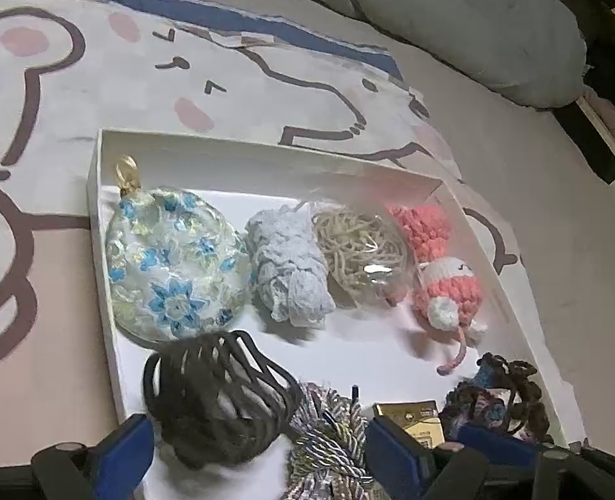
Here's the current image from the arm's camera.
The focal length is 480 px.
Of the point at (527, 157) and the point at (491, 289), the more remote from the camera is the point at (527, 157).
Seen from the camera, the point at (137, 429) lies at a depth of 12.0 cm.
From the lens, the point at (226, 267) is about 27.6 cm away.
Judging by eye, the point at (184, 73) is 42.3 cm from the camera.
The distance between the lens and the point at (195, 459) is 20.4 cm.
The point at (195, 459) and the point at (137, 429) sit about 9.7 cm from each other.
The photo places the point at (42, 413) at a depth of 20.1 cm.
